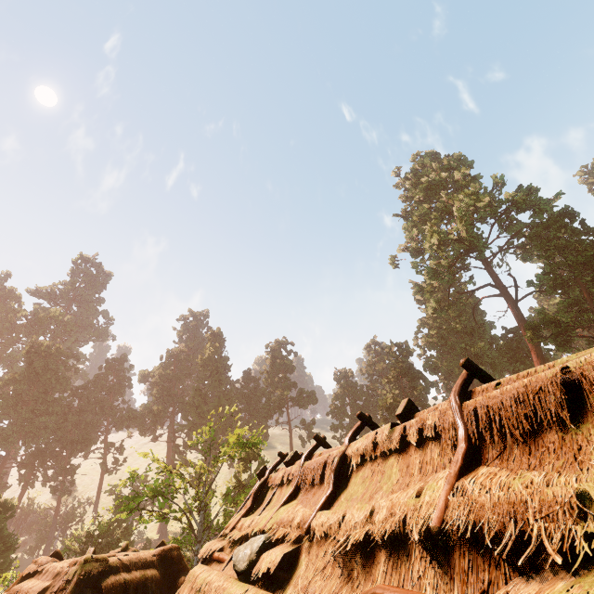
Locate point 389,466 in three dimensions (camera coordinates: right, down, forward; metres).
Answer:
(1.18, 2.17, 3.80)

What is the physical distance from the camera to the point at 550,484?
1949 millimetres

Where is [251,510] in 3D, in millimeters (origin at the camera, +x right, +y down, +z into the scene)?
(-1046, 4969, 6898)

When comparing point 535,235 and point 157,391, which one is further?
point 157,391

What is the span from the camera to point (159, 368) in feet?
184

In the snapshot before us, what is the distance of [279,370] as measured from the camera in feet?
182

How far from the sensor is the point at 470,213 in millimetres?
37812

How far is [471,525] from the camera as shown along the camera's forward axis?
205 cm

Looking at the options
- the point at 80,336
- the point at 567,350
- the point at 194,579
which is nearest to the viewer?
the point at 194,579

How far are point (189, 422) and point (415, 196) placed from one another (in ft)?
170

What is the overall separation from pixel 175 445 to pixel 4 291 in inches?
2187

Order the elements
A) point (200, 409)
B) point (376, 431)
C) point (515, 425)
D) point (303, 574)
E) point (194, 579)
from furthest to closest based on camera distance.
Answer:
1. point (200, 409)
2. point (194, 579)
3. point (376, 431)
4. point (303, 574)
5. point (515, 425)

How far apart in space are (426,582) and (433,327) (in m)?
49.8

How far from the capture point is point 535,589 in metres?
1.54

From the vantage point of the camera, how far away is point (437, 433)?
11.4 feet

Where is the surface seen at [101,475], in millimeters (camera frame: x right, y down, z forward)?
(-30095, 27521, 45750)

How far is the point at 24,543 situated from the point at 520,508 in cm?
7863

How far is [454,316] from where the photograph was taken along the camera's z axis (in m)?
44.4

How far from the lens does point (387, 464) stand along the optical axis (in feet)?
12.7

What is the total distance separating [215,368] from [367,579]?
54041 mm

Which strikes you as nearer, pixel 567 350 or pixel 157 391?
pixel 567 350

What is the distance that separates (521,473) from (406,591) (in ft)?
3.97

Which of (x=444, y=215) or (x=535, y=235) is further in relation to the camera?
(x=444, y=215)
